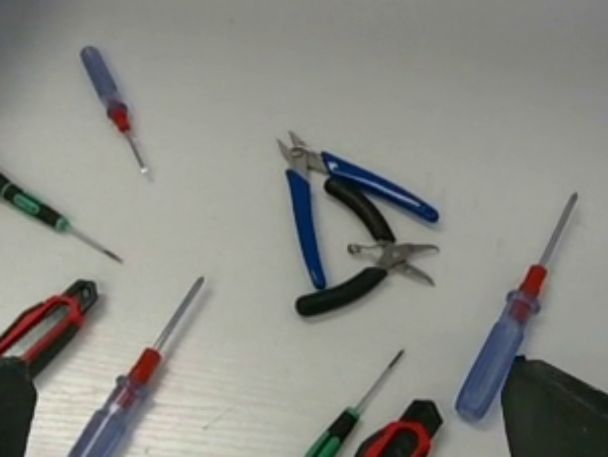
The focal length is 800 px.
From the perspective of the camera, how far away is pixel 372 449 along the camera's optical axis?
0.422 meters

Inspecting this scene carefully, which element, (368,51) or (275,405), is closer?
(275,405)

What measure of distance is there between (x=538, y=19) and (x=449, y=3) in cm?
6.6

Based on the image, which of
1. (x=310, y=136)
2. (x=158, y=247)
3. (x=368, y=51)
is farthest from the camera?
(x=368, y=51)

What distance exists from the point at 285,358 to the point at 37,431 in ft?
0.492

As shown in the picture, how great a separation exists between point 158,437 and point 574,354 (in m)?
0.243

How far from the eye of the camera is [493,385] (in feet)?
1.446

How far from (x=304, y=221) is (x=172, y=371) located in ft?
0.407

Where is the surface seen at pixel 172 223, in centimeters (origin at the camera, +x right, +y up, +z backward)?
(-8.6, 0.3, -51.8)

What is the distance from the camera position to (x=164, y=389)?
45.8 centimetres

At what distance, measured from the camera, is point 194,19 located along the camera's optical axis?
2.013 feet

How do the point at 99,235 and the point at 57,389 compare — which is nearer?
the point at 57,389

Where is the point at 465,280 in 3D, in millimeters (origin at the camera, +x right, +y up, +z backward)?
(98, -32, -489)

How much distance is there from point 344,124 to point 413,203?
0.083 meters

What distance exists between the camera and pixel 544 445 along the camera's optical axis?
0.127 meters

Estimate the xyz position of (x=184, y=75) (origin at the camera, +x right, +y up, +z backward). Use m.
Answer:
(-0.088, 0.111, -0.584)

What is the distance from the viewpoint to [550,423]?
0.410ft

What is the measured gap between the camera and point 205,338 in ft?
1.556

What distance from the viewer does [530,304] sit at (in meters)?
0.464

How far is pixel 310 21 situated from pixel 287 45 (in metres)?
0.029

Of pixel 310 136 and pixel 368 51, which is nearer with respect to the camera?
pixel 310 136

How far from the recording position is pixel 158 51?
597 mm

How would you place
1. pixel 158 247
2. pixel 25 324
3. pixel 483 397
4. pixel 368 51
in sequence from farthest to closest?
pixel 368 51 → pixel 158 247 → pixel 25 324 → pixel 483 397
